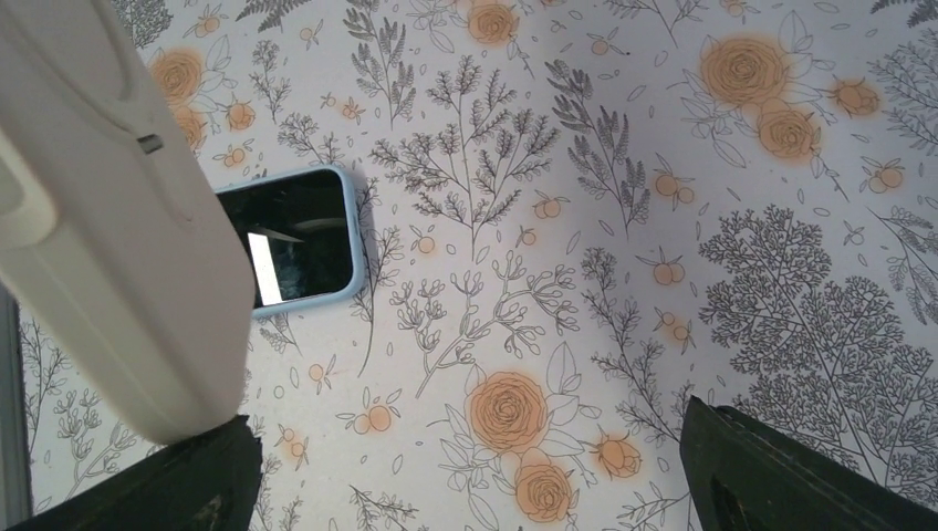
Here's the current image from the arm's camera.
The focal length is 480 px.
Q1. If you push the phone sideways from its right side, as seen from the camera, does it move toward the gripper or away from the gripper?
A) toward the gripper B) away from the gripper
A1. B) away from the gripper

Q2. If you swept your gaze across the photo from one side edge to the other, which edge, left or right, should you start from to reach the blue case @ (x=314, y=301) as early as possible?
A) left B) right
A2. A) left

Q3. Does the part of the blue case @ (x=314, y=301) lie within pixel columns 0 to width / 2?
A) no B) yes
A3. B) yes

